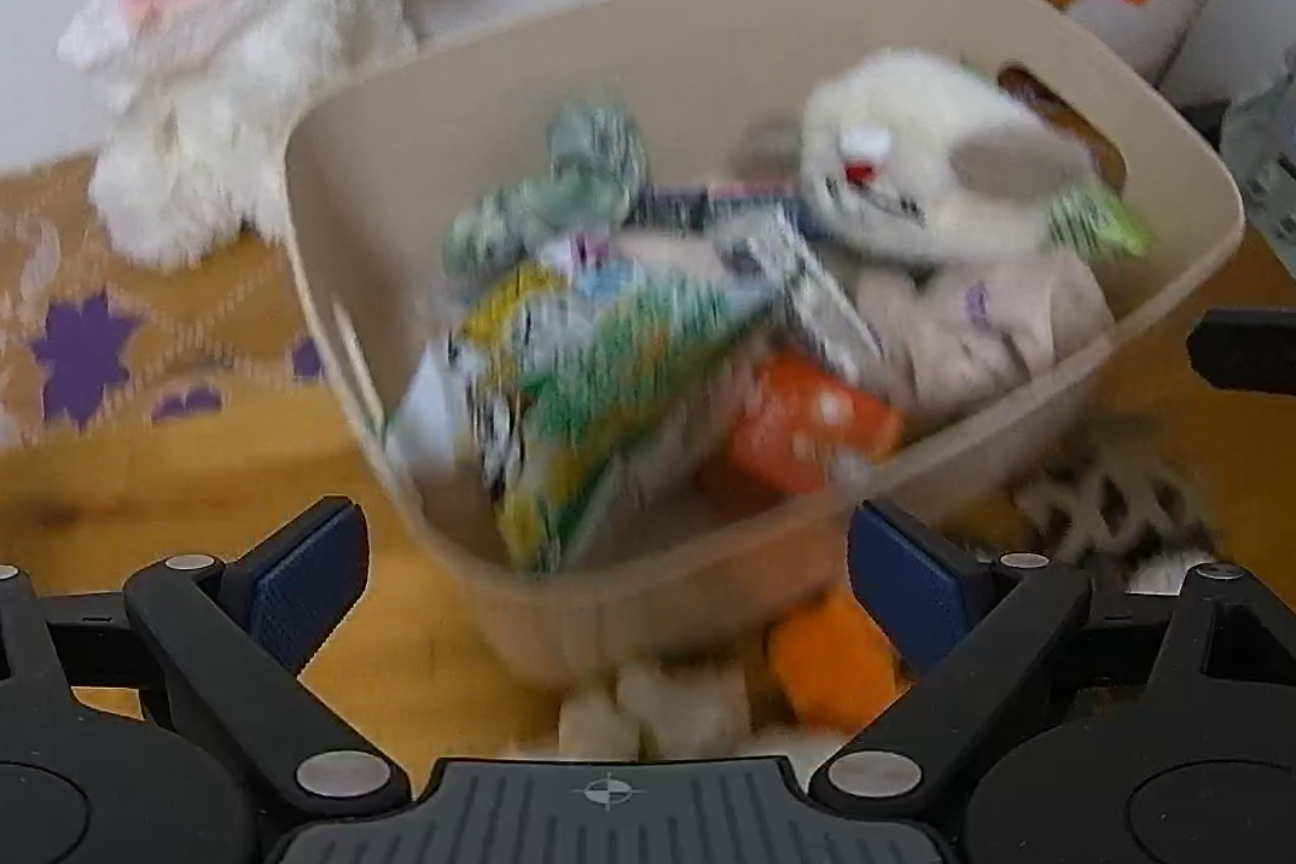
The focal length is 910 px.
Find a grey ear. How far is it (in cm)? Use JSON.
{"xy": [1020, 161], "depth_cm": 26.8}
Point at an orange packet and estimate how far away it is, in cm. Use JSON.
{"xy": [807, 425], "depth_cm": 28.0}
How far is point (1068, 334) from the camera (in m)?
0.27
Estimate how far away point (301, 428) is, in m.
0.35
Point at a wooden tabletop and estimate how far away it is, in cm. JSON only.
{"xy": [131, 510], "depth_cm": 32.2}
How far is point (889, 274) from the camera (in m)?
0.31
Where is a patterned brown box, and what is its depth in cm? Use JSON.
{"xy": [46, 329], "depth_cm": 38.0}
